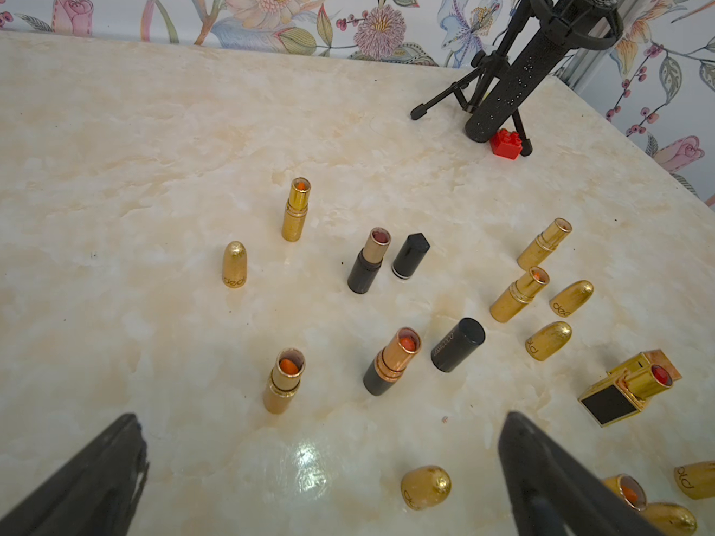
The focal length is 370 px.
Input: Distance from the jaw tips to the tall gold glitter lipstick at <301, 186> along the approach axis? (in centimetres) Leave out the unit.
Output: 22
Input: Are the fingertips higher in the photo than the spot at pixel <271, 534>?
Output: yes
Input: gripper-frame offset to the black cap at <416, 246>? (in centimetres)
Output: right 8; down 6; forward 21
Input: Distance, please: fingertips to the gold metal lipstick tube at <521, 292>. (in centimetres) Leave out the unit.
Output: 26
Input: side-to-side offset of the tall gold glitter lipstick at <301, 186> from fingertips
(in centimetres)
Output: left 2
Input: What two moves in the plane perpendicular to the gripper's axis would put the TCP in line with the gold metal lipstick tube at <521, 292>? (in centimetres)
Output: right 16; down 9
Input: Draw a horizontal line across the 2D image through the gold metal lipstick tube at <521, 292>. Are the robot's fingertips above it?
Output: no
